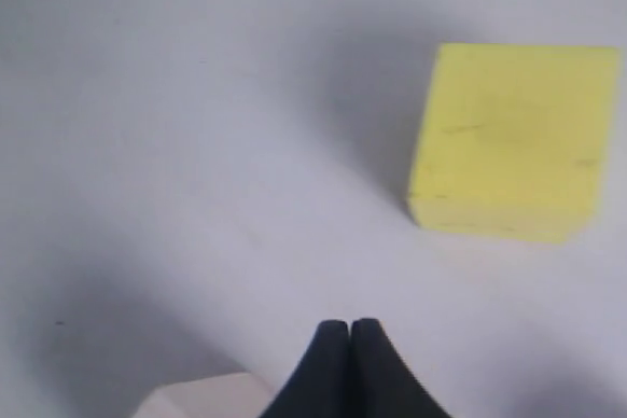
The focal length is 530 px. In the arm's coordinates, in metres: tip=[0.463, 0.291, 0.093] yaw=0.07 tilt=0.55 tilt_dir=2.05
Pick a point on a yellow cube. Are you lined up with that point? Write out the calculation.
Yellow cube: at (511, 152)
Going straight down, the gripper lands at: (404, 327)
Gap right in the image: about 0.041 m
Gap up in the image: about 0.061 m
Image right, in the arm's axes = (cos(yaw), sin(yaw)) = (cos(0.07), sin(0.07)) = (0.998, 0.070)
Image up, in the arm's axes = (-sin(yaw), cos(yaw)) = (-0.070, 0.998)
Move = gap right * image right + gap up * image up = 0.041 * (0.998, 0.070) + 0.061 * (-0.070, 0.998) = (0.037, 0.064) m
Target = tip + move = (0.463, 0.291) + (0.037, 0.064) = (0.500, 0.355) m
Length of the move = sqrt(0.037^2 + 0.064^2) = 0.074 m
Lined up (within 0.02 m)? 0.074 >= 0.02, so no
